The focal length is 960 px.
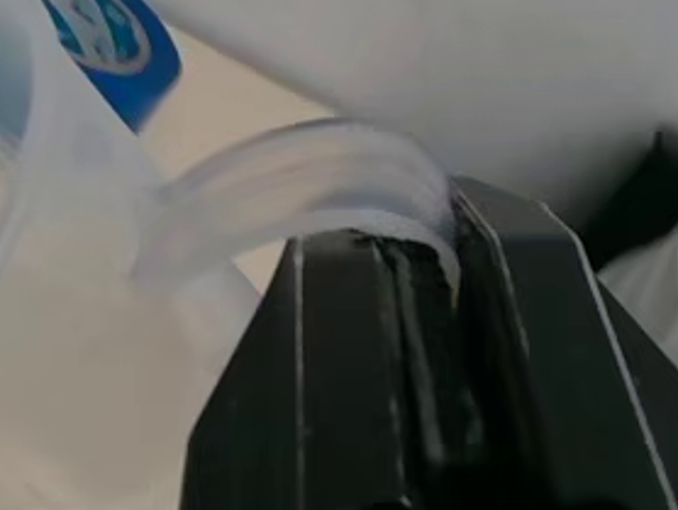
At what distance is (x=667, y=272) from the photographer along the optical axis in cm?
69.0

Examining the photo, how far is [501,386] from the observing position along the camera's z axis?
0.066 m

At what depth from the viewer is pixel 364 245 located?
75 mm

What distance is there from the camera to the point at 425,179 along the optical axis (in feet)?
0.277

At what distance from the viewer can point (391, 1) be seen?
636mm

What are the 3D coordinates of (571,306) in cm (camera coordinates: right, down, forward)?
(1.7, 0.4, 6.9)

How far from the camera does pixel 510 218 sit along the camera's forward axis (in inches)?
3.08

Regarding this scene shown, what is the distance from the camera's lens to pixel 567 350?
0.218 ft

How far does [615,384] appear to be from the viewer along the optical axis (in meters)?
0.066

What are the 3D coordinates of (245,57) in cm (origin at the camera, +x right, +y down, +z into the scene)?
(-6.4, -13.4, 64.7)

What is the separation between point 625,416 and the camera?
0.065 meters

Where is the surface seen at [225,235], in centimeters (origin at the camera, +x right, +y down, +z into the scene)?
(-1.0, -0.2, 8.5)
